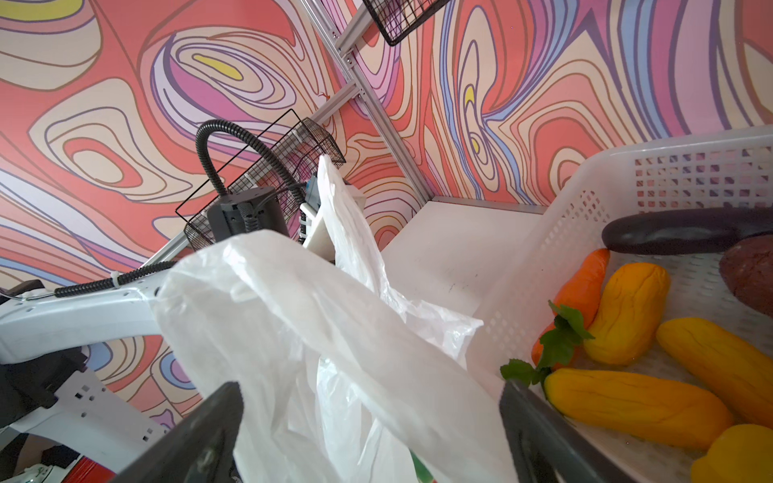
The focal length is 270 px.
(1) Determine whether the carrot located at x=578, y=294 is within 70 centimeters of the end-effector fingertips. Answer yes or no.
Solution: yes
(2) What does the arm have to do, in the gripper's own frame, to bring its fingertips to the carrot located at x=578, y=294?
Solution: 23.4 centimeters right, then 9.8 centimeters down, then 17.9 centimeters forward
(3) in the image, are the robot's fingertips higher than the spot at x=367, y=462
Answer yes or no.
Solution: yes
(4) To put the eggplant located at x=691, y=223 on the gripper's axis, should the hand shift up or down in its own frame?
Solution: down
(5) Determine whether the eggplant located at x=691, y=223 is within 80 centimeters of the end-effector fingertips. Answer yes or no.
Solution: yes
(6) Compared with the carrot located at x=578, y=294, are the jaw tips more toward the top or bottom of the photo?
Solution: bottom
